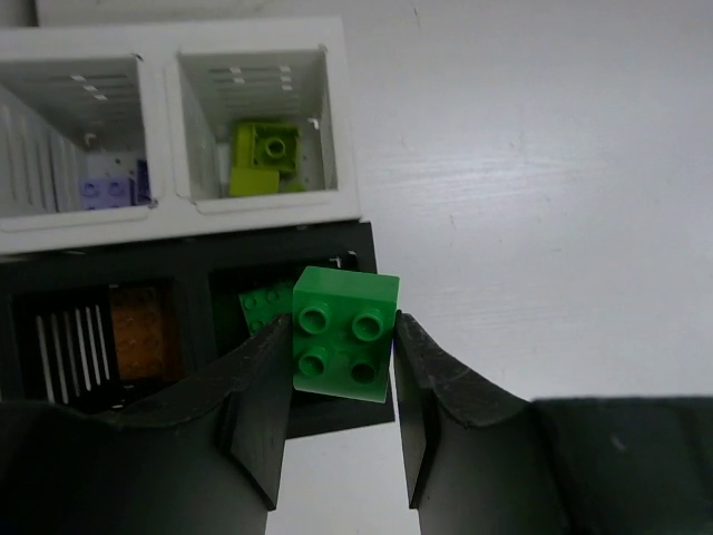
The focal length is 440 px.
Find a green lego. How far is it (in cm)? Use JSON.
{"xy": [342, 309], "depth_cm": 13.2}
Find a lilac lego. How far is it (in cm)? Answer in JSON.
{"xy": [100, 194], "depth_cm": 29.0}
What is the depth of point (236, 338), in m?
0.278
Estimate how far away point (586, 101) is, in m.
0.383
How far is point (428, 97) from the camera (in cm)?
36.5
